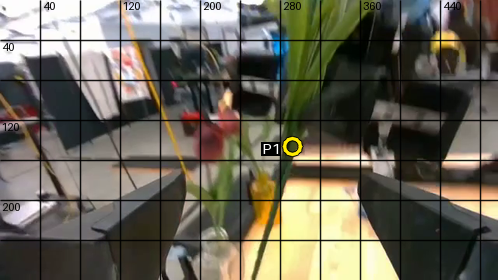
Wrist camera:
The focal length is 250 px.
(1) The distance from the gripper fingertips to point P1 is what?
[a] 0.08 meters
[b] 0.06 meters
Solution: b
